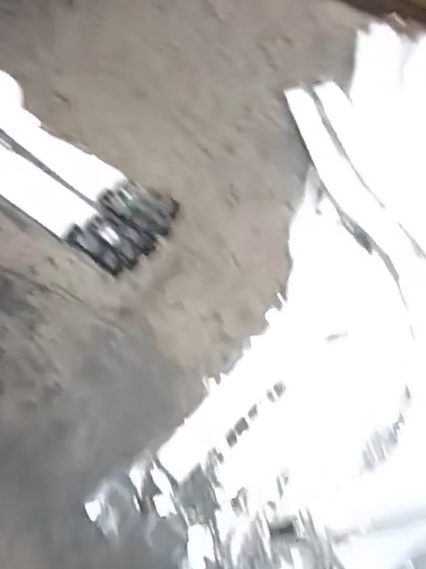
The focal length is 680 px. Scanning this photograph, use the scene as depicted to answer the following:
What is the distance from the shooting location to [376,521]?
513 millimetres

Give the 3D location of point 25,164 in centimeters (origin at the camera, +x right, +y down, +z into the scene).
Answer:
(-20.8, -13.3, 72.7)

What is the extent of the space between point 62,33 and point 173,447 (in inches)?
22.73

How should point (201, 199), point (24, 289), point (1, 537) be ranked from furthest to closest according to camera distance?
point (201, 199) > point (24, 289) > point (1, 537)

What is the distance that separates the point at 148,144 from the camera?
0.798 metres

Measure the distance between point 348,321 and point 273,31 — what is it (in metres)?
0.452

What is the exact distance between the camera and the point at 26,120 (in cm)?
73.4

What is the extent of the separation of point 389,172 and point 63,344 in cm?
38.2

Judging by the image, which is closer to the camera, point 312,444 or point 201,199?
point 312,444

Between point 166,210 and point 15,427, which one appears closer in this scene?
point 15,427

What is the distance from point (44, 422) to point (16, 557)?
10.5cm

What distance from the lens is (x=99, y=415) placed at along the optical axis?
1.971ft

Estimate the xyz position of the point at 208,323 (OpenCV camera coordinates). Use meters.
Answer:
(-0.006, 0.036, 0.665)

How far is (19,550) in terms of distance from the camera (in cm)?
55.0

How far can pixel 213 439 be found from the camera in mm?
592

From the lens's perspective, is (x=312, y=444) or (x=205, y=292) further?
(x=205, y=292)

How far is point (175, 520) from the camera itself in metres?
0.567

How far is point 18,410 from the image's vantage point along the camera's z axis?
1.989ft

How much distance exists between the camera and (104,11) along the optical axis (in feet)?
2.833

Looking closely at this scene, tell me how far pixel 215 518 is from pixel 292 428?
96 mm

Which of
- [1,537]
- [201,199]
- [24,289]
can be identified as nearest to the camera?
[1,537]

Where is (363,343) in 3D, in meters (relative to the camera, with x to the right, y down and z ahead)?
(0.126, 0.047, 0.608)

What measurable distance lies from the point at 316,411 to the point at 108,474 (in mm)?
179
